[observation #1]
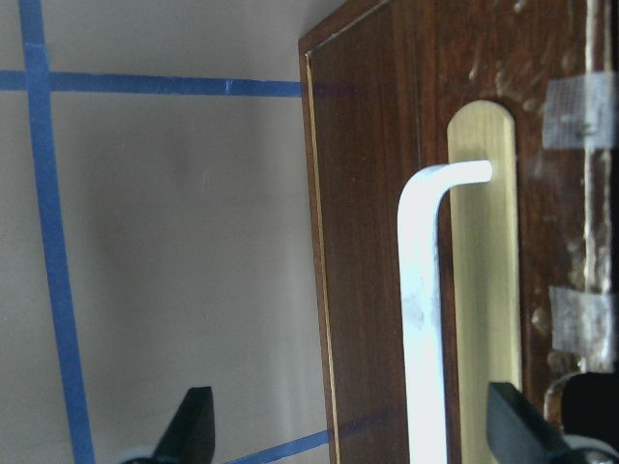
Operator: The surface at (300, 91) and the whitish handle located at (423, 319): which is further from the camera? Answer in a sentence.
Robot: I think the surface at (300, 91).
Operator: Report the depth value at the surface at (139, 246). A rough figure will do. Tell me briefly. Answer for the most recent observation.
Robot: About 26 cm.
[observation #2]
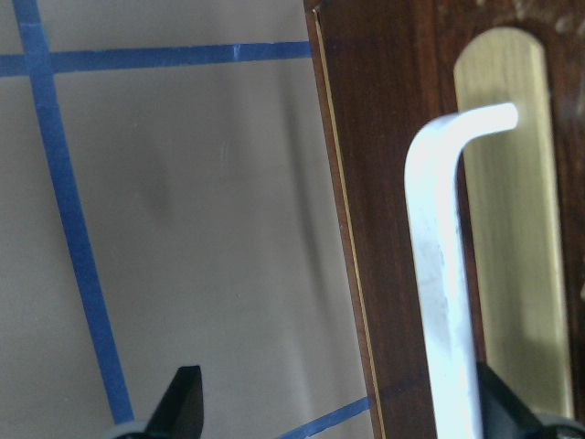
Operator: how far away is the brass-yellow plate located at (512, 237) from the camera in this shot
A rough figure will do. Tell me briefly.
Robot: Looks like 15 cm.
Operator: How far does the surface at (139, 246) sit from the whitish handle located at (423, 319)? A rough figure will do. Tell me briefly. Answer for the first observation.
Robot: 17 cm
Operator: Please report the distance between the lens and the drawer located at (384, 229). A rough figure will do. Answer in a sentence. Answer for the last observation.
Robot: I'd estimate 24 cm.
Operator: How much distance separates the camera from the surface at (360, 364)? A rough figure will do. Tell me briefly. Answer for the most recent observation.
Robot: Depth: 29 cm.
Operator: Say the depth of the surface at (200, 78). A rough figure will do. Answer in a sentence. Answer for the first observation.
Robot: The surface at (200, 78) sits about 27 cm away.
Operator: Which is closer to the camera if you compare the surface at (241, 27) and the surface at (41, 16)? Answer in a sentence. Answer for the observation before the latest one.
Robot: The surface at (41, 16) is closer to the camera.
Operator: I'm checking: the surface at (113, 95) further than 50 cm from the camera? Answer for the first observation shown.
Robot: no
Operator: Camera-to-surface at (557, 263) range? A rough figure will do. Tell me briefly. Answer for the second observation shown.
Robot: 14 cm, roughly.
